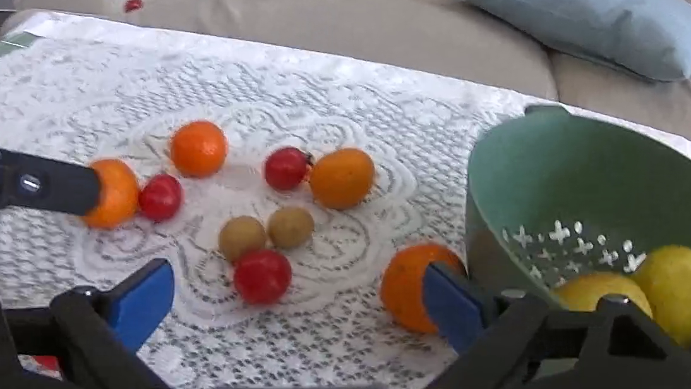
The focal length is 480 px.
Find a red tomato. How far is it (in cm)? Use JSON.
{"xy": [263, 276], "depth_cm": 24.1}
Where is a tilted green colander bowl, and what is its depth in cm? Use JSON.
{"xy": [515, 185], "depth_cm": 27.9}
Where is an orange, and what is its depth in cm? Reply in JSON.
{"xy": [408, 286], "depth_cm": 22.4}
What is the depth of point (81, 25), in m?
0.676
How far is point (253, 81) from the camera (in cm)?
50.4
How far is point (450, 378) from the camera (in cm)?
6.1
